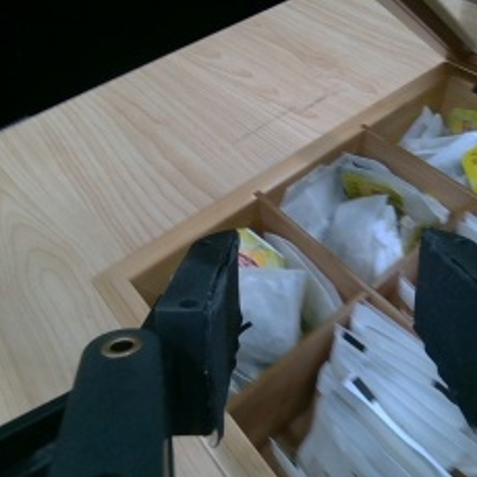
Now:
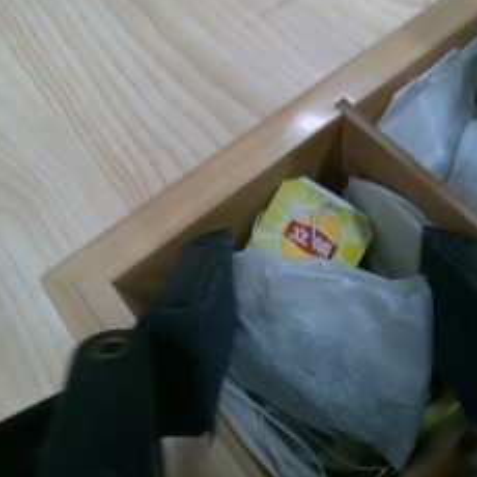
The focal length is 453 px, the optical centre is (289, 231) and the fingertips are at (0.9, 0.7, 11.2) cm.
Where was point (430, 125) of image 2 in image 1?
[316, 206]
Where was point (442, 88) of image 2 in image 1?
[321, 185]
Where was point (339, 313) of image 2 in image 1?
[249, 296]
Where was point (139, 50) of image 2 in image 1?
[148, 166]
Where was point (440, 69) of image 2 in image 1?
[314, 175]
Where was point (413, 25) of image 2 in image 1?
[302, 152]
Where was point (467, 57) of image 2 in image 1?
[333, 169]
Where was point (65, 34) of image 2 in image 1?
[97, 155]
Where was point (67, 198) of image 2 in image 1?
[92, 260]
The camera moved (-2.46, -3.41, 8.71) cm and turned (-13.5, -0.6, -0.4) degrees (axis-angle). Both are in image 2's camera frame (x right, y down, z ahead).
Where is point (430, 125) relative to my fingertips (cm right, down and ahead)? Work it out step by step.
Same point in image 1: (316, 206)
Lens distortion: small
Without the rotation = (316, 206) rotated by (13.5, 0.6, 0.4) degrees = (323, 96)
Parallax in x = 323 - 430 = -107 px
Pixels from centre = 323 - 289 = 34 px
Depth = (focal length * move right - pixels from centre * move ahead) / parallax = (453 * (-2.46) - 34 * 8.71) / (-107) = (-1114.38 - 296.14) / (-107) = -1410.52 / (-107) = 13.2 cm
Right of the camera = (x - centre x) * depth / focal length = (430 - 289) * 13.2 / 453 = 4.1 cm
Down from the camera = (y - centre y) * depth / focal length = (125 - 231) * 13.2 / 453 = -3.1 cm
From the fingertips = (right, down, depth) - fingertips = (4.1, -3.1, 13.2) - (0.9, 0.7, 11.2) = (3.2, -3.8, 2.0) cm
Between the fingers? no
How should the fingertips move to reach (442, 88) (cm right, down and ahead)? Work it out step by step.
Same point in image 1: (321, 185)
Lens distortion: small
Without the rotation = (321, 185) rotated by (13.5, 0.6, 0.4) degrees = (328, 73)
Parallax in x = 328 - 442 = -114 px
Pixels from centre = 328 - 289 = 39 px
Depth = (focal length * move right - pixels from centre * move ahead) / parallax = (453 * (-2.46) - 39 * 8.71) / (-114) = (-1114.38 - 339.69) / (-114) = -1454.07 / (-114) = 12.8 cm
Right of the camera = (x - centre x) * depth / focal length = (442 - 289) * 12.8 / 453 = 4.3 cm
Down from the camera = (y - centre y) * depth / focal length = (88 - 231) * 12.8 / 453 = -4.0 cm
From the fingertips = (right, down, depth) - fingertips = (4.3, -4.0, 12.8) - (0.9, 0.7, 11.2) = (3.4, -4.7, 1.6) cm
Between the fingers? no
